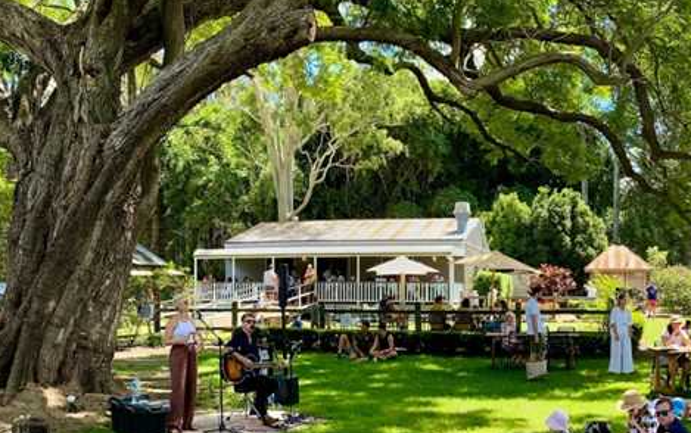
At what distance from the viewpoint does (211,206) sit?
5276 cm

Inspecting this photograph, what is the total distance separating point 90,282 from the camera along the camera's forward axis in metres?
14.1

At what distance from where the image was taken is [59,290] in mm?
13975

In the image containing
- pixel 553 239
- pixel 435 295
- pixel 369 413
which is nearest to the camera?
pixel 369 413

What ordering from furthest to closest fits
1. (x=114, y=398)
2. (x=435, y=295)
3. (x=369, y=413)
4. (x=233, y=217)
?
(x=233, y=217)
(x=435, y=295)
(x=369, y=413)
(x=114, y=398)

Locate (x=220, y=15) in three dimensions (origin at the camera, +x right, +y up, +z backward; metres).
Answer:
(-2.07, 3.34, -16.88)

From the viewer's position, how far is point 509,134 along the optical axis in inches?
786

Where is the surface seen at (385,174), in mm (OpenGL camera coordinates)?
(2131, 2234, -53662)

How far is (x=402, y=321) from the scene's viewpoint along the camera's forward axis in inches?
1010

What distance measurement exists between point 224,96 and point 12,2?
89.6 feet

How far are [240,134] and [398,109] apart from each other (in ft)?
37.4

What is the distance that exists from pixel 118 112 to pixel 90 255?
2.20 m

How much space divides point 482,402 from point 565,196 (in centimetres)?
3017

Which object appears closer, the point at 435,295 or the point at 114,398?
the point at 114,398

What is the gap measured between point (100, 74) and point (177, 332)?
4.50 meters

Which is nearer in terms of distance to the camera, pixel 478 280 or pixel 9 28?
pixel 9 28

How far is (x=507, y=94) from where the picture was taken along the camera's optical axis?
57.8 ft

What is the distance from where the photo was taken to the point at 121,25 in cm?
1505

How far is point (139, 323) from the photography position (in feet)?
92.2

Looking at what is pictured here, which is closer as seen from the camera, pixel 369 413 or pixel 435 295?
pixel 369 413

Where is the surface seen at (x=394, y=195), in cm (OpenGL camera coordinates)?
(261, 114, -5389)

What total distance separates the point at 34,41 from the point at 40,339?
444cm

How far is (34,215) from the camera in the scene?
1454cm
